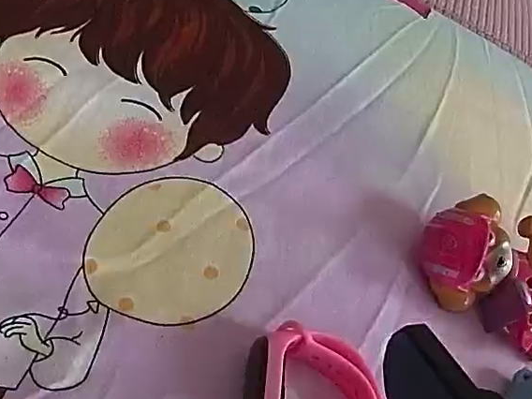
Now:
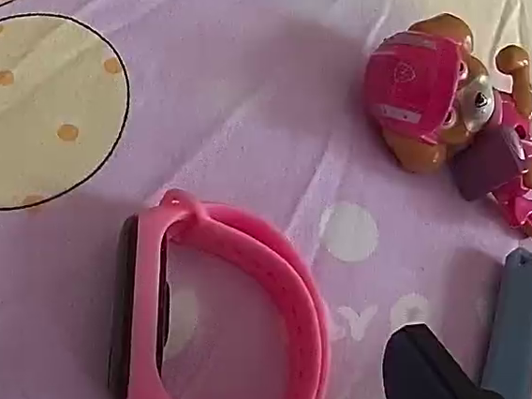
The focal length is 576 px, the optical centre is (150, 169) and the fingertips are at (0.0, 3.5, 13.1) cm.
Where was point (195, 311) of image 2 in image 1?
out of view
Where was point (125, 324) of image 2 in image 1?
out of view
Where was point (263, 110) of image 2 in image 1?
[347, 262]
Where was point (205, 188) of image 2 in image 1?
[307, 319]
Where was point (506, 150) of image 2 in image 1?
[518, 297]
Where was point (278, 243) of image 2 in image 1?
[356, 359]
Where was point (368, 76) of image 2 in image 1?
[423, 241]
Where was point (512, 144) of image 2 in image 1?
[523, 293]
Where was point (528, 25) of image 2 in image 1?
out of view
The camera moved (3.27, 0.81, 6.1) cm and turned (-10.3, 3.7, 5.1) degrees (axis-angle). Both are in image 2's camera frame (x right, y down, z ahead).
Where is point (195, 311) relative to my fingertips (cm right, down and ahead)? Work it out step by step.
Same point in image 1: out of view, so can't triangulate
Estimated depth ≈ 13.7 cm
Right of the camera = (x - centre x) * depth / focal length = (195 - 150) * 13.7 / 576 = 1.1 cm
Down from the camera = (y - centre y) * depth / focal length = (311 - 169) * 13.7 / 576 = 3.4 cm
From the fingertips = (right, down, depth) - fingertips = (1.1, 3.4, 13.7) - (0.0, 3.5, 13.1) = (1.1, -0.1, 0.6) cm
Between the fingers? maybe
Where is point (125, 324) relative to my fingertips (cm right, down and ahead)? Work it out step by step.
Same point in image 1: out of view, so can't triangulate
Estimated depth ≈ 12.1 cm
Right of the camera = (x - centre x) * depth / focal length = (125 - 150) * 12.1 / 576 = -0.5 cm
Down from the camera = (y - centre y) * depth / focal length = (324 - 169) * 12.1 / 576 = 3.3 cm
From the fingertips = (right, down, depth) - fingertips = (-0.5, 3.3, 12.1) - (0.0, 3.5, 13.1) = (-0.5, -0.2, -1.0) cm
Between the fingers? yes
